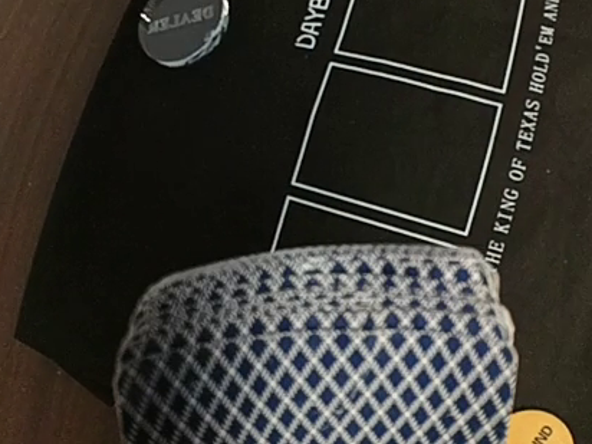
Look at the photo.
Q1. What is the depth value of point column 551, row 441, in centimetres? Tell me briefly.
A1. About 21 cm.

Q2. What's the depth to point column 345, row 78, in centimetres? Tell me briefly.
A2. About 25 cm.

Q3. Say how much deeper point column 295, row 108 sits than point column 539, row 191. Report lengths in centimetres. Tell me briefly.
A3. Close to 4 cm.

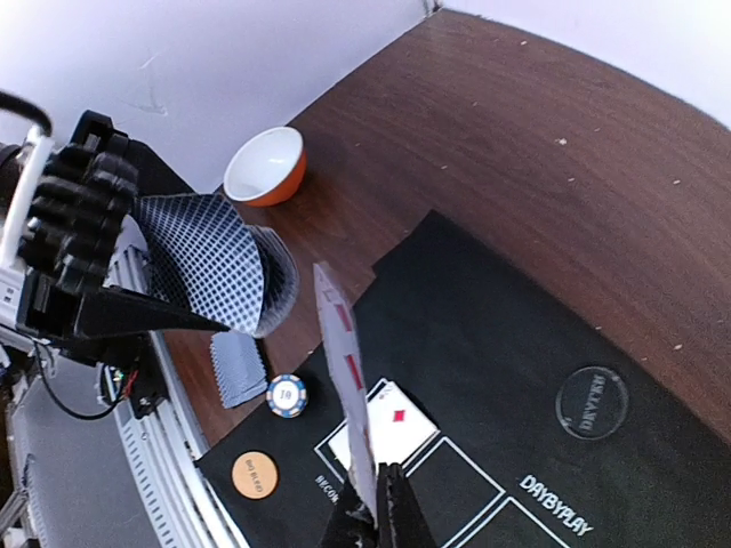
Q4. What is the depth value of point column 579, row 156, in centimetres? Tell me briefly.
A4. About 37 cm.

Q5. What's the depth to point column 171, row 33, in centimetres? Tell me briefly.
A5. About 43 cm.

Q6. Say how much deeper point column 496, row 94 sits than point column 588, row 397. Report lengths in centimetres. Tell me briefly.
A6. Close to 18 cm.

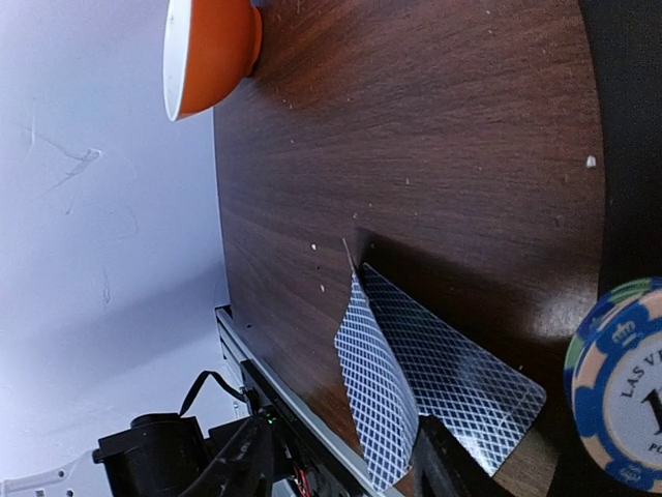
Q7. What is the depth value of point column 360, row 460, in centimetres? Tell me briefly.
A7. About 19 cm.

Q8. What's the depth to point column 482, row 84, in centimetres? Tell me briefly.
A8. About 9 cm.

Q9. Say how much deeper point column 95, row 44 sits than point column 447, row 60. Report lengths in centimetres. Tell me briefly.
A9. Close to 20 cm.

